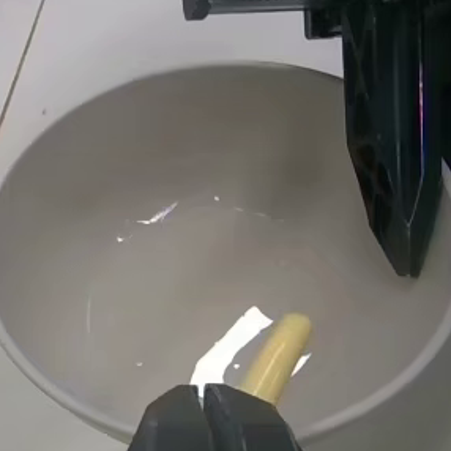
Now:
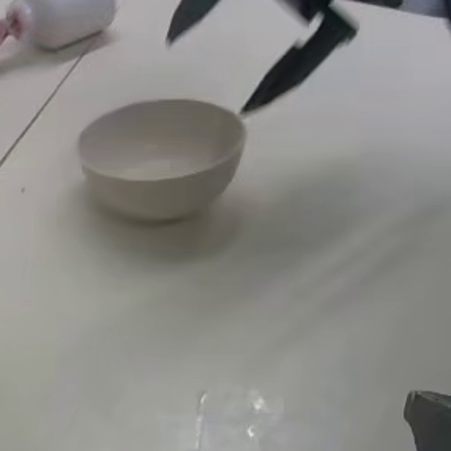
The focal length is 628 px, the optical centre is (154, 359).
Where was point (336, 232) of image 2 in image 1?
hidden
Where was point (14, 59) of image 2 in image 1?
out of view
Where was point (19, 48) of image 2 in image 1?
out of view
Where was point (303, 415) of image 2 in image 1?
hidden
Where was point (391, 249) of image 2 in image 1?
out of view
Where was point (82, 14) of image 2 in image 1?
out of view
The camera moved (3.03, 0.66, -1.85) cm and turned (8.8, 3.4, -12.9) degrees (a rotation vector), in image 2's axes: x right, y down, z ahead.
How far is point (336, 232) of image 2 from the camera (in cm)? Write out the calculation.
Match in image 1: hidden, so can't triangulate
Estimated depth ≈ 43.6 cm
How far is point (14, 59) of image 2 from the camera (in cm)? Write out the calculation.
Match in image 1: out of view, so can't triangulate
Estimated depth ≈ 59.1 cm
